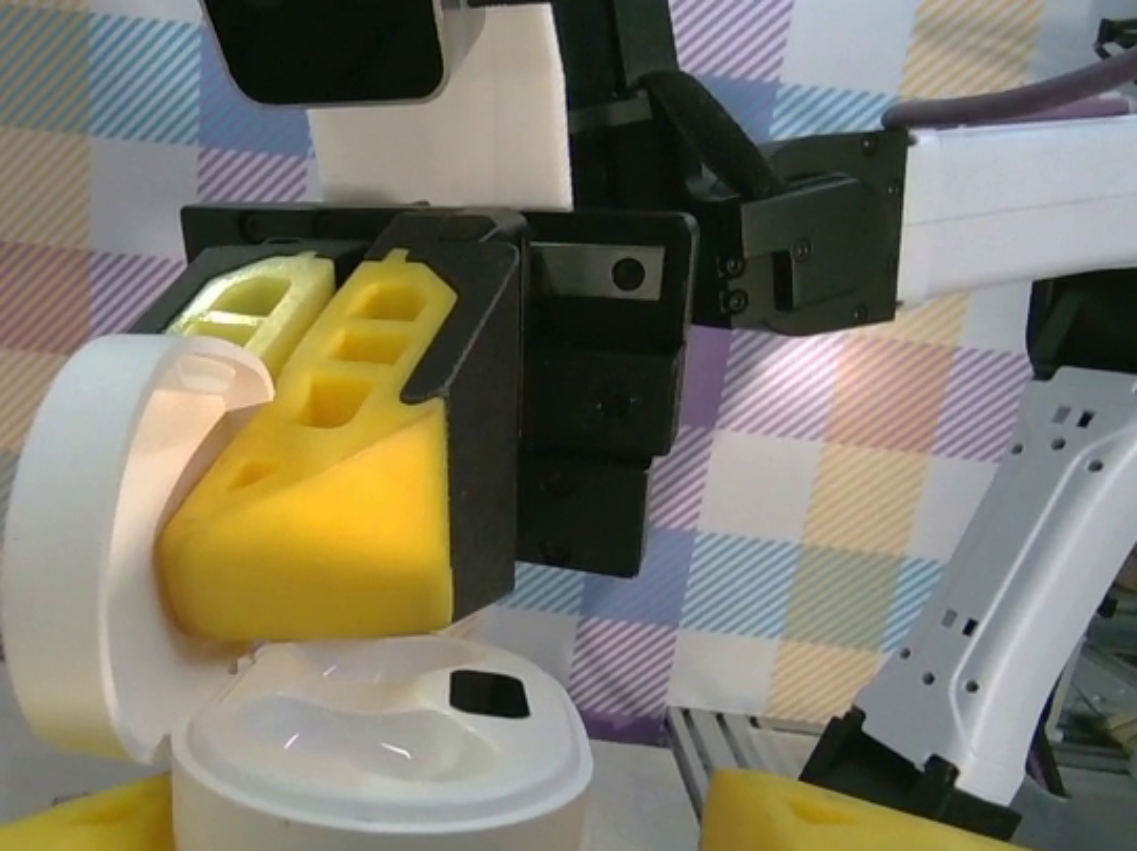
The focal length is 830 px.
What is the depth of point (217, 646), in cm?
10.2
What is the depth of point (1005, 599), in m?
0.362
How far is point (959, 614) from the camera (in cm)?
37.6
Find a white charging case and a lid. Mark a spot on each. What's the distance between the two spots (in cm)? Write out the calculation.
White charging case: at (379, 797), depth ≈ 6.2 cm
Lid: at (104, 673), depth ≈ 8.0 cm
Offset across the image ≈ 2.9 cm
Depth offset = 8.0 - 6.2 = 1.8 cm
Distance = √(offset across the image² + depth offset²) = √(2.9² + 1.8²) = 3.4 cm
